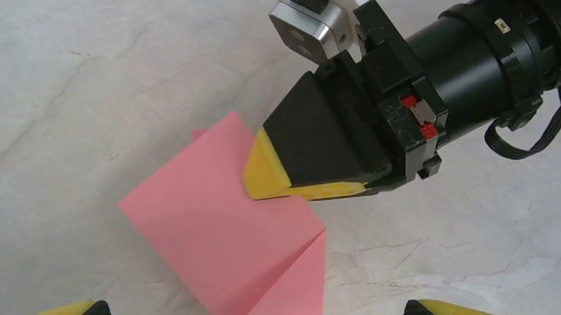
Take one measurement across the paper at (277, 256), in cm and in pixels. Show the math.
Actual span ≈ 7.9 cm
Edges: (200, 300), (324, 230)
Span in pixels = √((324 − 200)² + (300 − 230)²) = 142 px
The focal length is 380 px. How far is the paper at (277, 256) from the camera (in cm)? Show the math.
Distance = focal length × actual span / span in pixels = 380 × 7.9 / 142 = 21.1 cm
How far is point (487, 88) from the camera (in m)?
0.17
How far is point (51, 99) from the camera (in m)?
0.33
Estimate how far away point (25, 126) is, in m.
0.32
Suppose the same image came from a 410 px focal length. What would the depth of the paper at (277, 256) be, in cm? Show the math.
Distance = focal length × actual span / span in pixels = 410 × 7.9 / 142 = 22.8 cm
